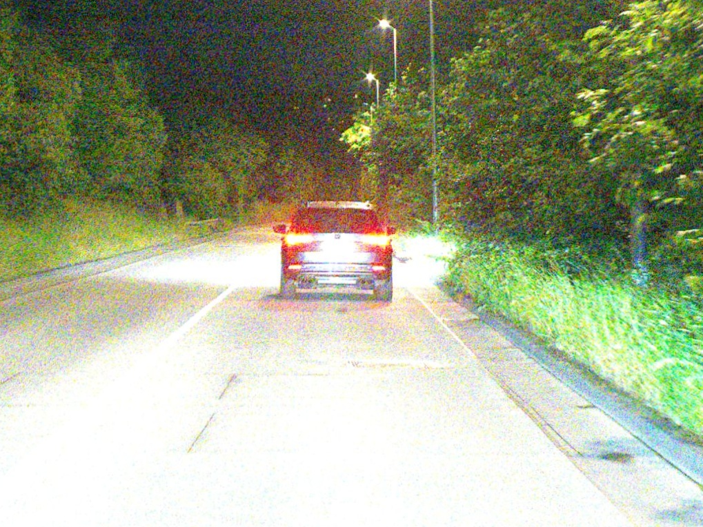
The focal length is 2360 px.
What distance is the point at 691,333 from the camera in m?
15.9

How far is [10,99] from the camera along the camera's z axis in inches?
1802

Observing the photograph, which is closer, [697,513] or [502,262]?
[697,513]

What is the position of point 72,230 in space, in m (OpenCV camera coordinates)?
(-6.20, -0.74, 52.51)

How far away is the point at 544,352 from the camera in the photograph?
952 inches

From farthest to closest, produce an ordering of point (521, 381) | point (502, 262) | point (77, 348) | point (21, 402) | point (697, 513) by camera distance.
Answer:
1. point (502, 262)
2. point (77, 348)
3. point (521, 381)
4. point (21, 402)
5. point (697, 513)

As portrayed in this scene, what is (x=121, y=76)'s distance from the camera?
6853 cm

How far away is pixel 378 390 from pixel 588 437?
3.90m

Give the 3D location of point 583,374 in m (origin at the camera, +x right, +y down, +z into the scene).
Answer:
(1.98, 0.94, 20.15)

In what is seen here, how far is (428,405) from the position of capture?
59.3ft

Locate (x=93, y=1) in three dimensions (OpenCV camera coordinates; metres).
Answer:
(-7.39, -7.47, 67.56)

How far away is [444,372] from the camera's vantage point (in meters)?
21.7

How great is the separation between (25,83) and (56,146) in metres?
6.24

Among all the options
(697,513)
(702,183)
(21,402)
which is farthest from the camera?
(21,402)

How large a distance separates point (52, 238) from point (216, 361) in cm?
2613

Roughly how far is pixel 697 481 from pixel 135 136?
55.7 metres

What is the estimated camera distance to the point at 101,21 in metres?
67.9

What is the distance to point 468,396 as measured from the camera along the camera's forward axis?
1908cm

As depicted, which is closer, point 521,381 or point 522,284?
point 521,381

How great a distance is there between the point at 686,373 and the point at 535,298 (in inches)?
481

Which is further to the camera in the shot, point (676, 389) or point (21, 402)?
point (21, 402)

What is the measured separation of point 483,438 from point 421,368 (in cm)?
644

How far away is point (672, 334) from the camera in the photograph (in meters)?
16.8
